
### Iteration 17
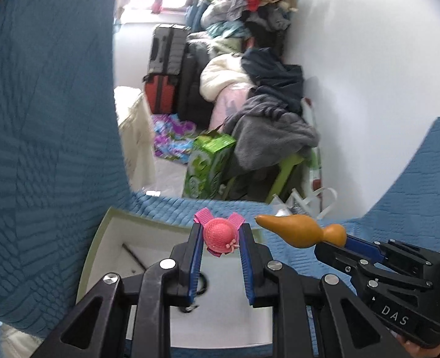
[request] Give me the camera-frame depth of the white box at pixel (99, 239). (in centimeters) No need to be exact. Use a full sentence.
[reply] Along the camera's viewing axis, the white box at pixel (99, 239) is 22 cm out.

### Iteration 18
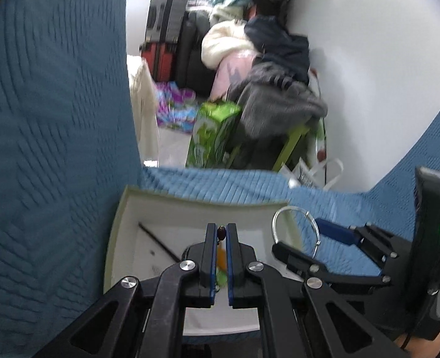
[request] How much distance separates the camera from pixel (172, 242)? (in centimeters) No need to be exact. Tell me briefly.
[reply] Pixel (172, 242) lies at roughly 30 cm from the camera.
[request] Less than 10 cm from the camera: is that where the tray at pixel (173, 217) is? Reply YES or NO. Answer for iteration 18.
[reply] NO
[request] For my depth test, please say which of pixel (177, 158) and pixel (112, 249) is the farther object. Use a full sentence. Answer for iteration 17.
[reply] Depth comparison of pixel (177, 158) and pixel (112, 249): the farther is pixel (177, 158).
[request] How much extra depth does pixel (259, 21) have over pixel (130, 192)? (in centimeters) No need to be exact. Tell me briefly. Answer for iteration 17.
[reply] The extra depth of pixel (259, 21) over pixel (130, 192) is 59 cm.
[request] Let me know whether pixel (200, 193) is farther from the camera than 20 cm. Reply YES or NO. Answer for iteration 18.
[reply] YES
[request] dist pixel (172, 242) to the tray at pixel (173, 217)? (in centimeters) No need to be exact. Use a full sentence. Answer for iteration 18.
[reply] The estimated distance from the tray at pixel (173, 217) to pixel (172, 242) is 5 cm.
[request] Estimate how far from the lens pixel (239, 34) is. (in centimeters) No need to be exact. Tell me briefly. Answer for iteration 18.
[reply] Pixel (239, 34) lies at roughly 83 cm from the camera.
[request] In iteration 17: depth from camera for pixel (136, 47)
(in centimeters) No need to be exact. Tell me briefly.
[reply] The range from the camera to pixel (136, 47) is 148 cm.
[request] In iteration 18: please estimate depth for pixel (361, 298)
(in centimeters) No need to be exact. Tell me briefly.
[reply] In camera coordinates, pixel (361, 298) has a depth of 7 cm.
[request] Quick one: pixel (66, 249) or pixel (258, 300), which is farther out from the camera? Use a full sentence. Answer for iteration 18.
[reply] Of pixel (258, 300) and pixel (66, 249), the more distant from the viewpoint is pixel (66, 249).
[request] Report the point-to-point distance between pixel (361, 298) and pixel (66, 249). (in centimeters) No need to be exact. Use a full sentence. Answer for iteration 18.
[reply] Pixel (66, 249) lies at a distance from pixel (361, 298) of about 22 cm.
